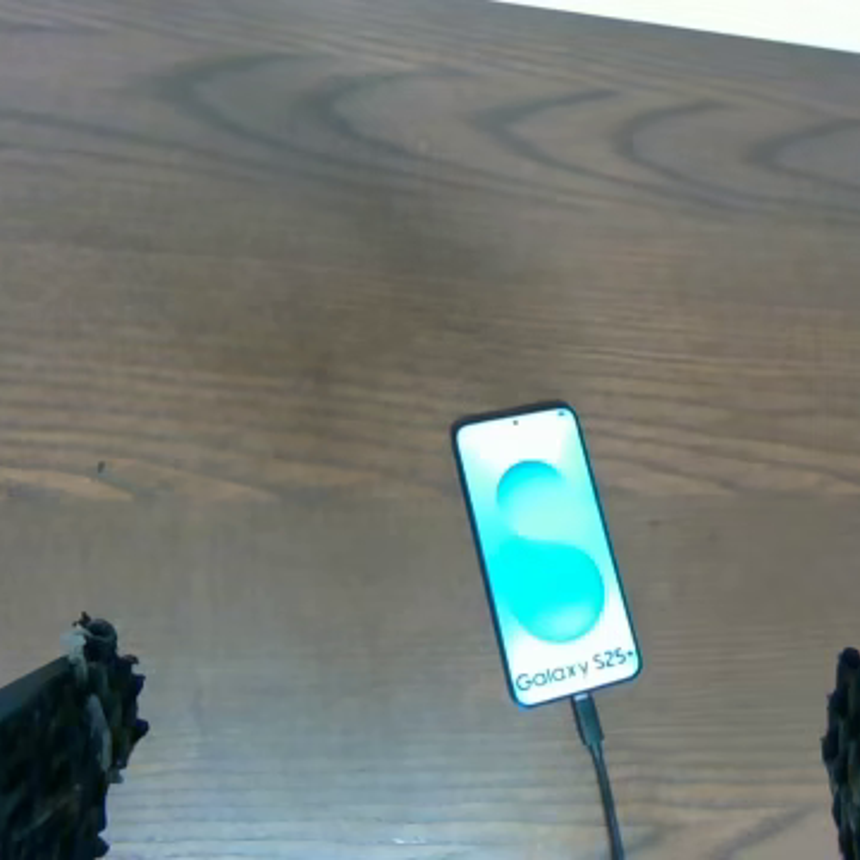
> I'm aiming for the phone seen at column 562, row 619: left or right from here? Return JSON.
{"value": "right"}
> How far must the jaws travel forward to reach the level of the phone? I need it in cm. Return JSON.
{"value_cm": 26.0}
